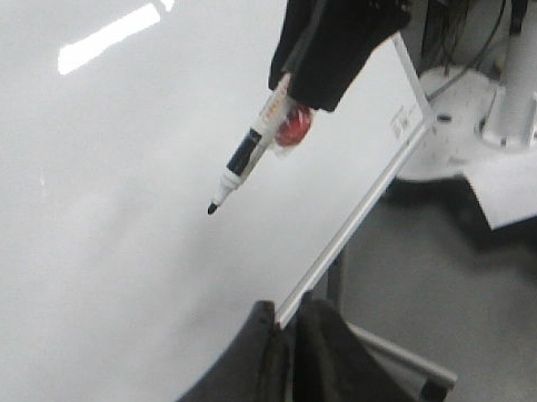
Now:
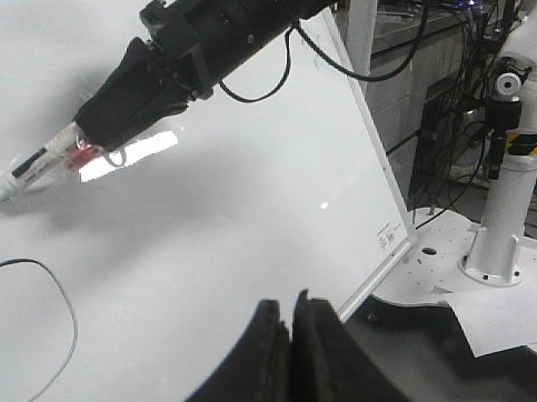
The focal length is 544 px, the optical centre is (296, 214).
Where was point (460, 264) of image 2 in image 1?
[477, 130]
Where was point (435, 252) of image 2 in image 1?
[450, 118]
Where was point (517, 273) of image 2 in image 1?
[536, 135]
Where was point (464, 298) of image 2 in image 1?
[480, 167]
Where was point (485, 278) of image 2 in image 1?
[503, 143]
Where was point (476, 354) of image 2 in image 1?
[492, 227]
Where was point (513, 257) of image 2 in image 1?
[532, 118]
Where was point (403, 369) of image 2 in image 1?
[419, 242]
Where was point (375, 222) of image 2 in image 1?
[385, 112]
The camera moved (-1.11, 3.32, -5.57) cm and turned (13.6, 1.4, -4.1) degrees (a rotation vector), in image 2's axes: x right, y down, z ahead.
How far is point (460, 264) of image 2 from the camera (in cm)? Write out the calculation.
Same point in image 1: (477, 130)
Lens distortion: small
With the camera's turn undone = (477, 130) rotated by (-13.6, -1.4, 4.1) degrees = (462, 272)
Shift in y = 272 - 264 = 8 px, too small to triangulate
Depth ≈ 206.4 cm
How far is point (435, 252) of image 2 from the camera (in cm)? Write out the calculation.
Same point in image 1: (450, 118)
Lens distortion: small
With the camera's turn undone = (450, 118) rotated by (-13.6, -1.4, 4.1) degrees = (436, 259)
Shift in y = 259 - 252 = 7 px, too small to triangulate
Depth ≈ 213.8 cm
